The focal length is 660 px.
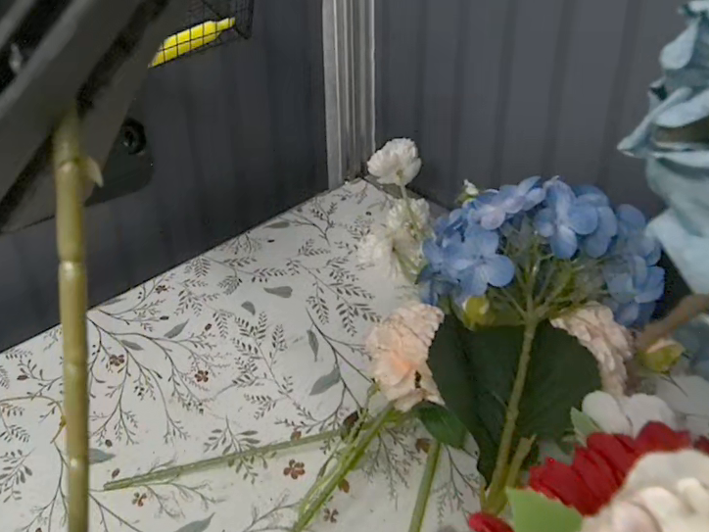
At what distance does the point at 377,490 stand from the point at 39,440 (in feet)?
0.94

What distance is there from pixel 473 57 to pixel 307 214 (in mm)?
254

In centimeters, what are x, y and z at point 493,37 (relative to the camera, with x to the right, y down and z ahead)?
(13.0, -21.5, 68.9)

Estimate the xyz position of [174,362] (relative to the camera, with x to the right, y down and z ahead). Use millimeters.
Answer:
(-177, 87, 623)

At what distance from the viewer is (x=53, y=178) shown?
8.6 centimetres

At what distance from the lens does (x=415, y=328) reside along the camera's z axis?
0.55 m

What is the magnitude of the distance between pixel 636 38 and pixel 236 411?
44.1 cm

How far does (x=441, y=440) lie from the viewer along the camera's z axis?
1.807 ft

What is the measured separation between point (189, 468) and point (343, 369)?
0.535 ft

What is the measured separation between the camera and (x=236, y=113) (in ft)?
2.50

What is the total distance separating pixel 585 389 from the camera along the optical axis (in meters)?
0.53

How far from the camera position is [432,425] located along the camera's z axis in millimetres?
547

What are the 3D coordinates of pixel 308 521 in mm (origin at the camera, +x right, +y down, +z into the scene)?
(-40, 173, 505)

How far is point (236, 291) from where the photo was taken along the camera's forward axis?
70.7cm

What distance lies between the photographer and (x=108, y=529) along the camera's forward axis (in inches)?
19.22

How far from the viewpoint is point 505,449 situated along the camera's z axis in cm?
50.3

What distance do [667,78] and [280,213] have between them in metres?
0.70
